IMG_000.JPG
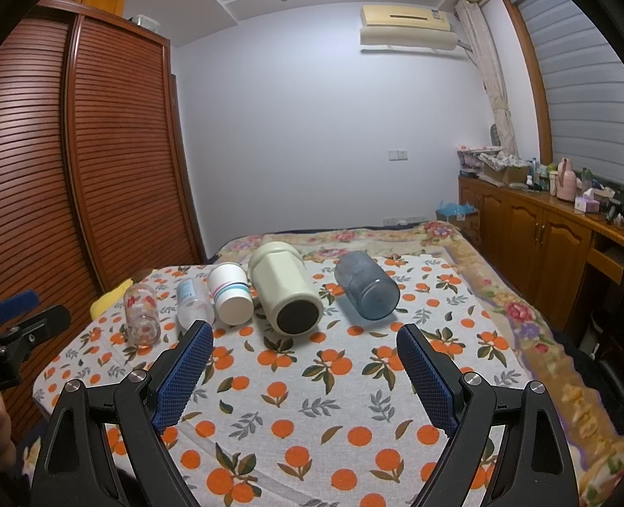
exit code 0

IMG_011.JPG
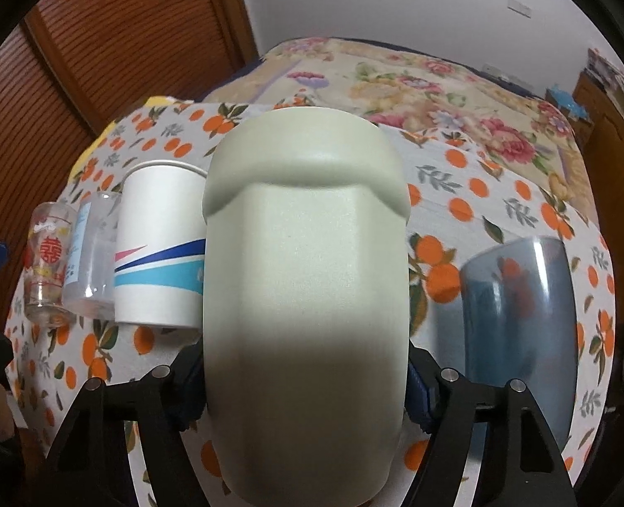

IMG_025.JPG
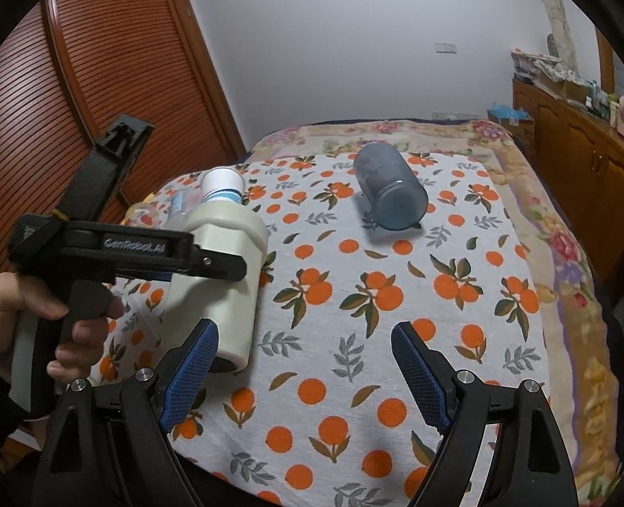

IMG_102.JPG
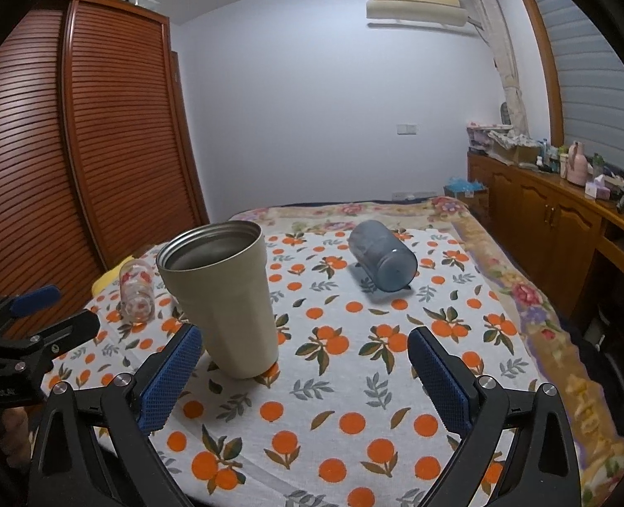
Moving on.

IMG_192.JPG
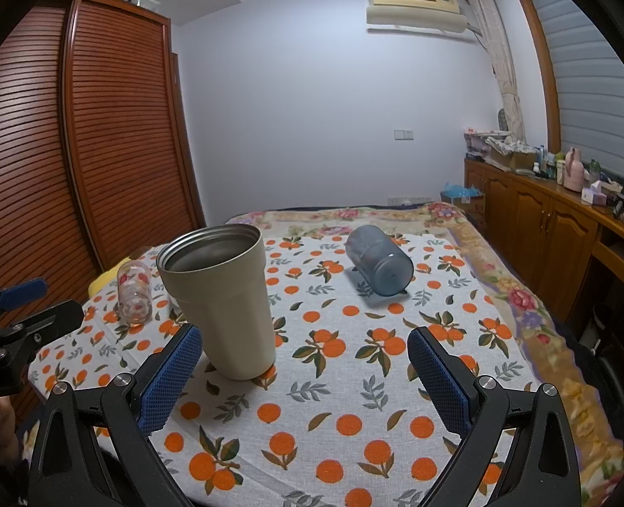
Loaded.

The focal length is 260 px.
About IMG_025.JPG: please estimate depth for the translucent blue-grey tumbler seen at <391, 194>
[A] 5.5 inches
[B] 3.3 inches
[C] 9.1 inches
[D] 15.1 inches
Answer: C
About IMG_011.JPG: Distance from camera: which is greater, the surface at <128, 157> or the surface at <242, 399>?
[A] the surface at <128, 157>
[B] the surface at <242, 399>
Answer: A
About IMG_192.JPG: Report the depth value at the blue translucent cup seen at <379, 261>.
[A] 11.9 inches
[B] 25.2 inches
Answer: A
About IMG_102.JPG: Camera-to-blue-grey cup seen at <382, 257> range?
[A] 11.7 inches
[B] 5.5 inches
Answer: A
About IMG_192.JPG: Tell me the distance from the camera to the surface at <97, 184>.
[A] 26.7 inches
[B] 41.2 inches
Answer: A
